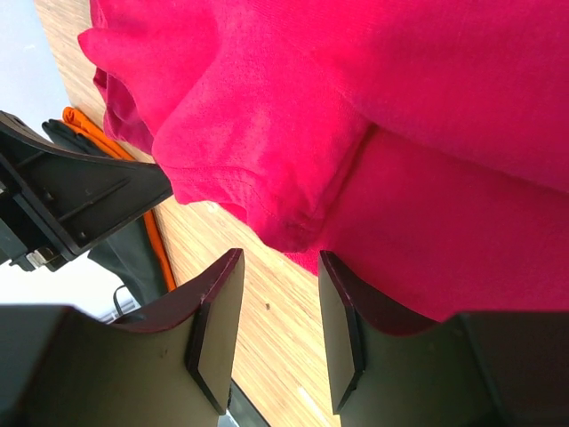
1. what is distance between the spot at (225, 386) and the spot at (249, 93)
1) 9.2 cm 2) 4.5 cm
1) 9.2 cm
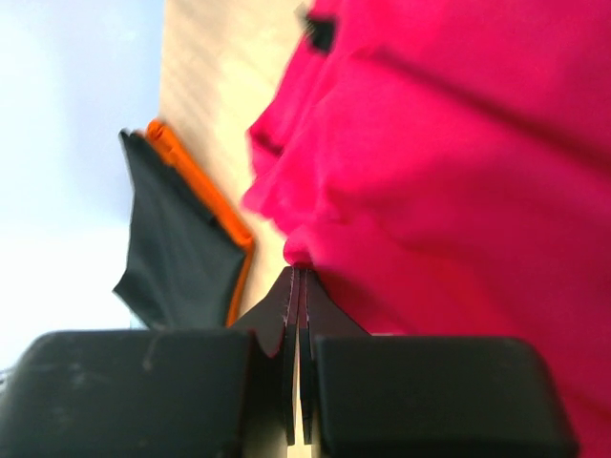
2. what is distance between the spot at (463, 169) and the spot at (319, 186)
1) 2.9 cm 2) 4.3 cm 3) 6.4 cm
3) 6.4 cm
